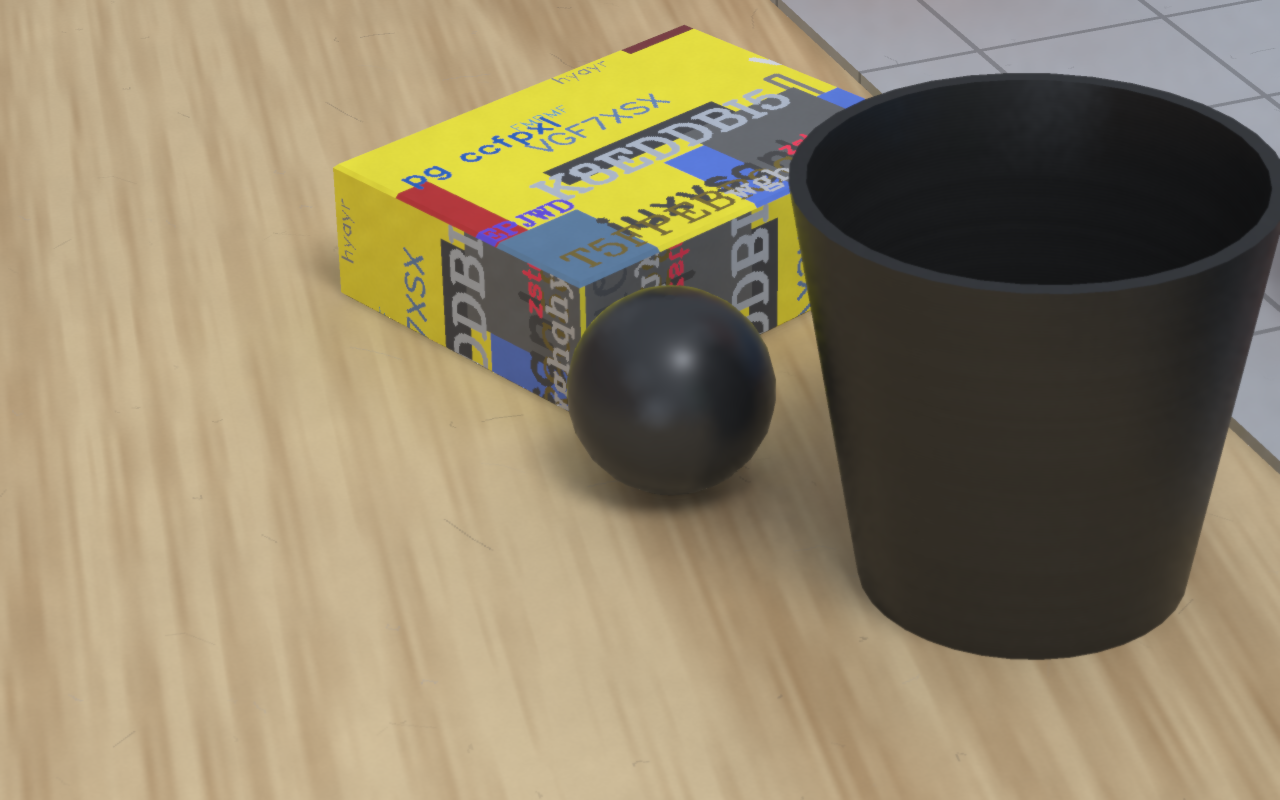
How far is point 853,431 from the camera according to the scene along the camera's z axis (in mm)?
614

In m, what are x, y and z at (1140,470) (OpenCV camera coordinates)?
(0.083, 0.012, 0.600)

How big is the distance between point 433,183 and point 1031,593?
0.17m

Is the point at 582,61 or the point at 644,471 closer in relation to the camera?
the point at 644,471

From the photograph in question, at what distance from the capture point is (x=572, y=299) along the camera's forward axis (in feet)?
2.25

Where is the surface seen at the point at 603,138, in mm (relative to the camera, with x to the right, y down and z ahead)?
(-7, -53, 736)

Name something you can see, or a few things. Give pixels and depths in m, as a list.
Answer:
- cup (1031, 398): 0.586 m

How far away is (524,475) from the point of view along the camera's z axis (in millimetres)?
679

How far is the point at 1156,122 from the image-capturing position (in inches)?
25.08

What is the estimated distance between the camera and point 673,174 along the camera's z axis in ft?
2.37

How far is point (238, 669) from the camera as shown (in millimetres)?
624

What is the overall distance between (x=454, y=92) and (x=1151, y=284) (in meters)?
0.29

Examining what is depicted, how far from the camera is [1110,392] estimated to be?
1.925ft

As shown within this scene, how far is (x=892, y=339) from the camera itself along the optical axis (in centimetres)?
59.1

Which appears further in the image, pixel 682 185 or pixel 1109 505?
pixel 682 185

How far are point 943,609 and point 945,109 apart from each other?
9.0 centimetres

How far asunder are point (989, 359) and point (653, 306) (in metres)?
0.09
